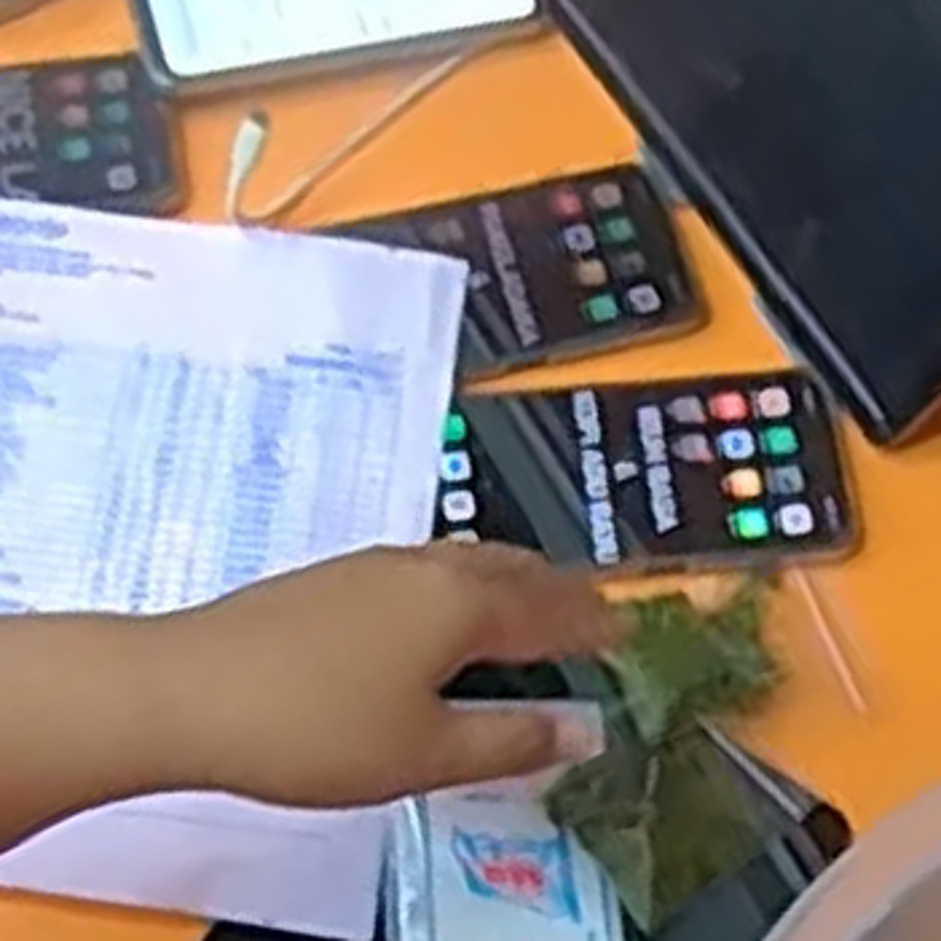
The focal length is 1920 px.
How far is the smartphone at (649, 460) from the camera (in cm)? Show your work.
Edges: (439, 498), (848, 468)
Physical span across the view ~ 15.6 cm
Apparent span = sqrt((848 - 439)**2 + (498 - 468)**2) = 410 px
Distance = focal length * physical span / apparent span = 1920 * 15.6 / 410 = 73.1 cm
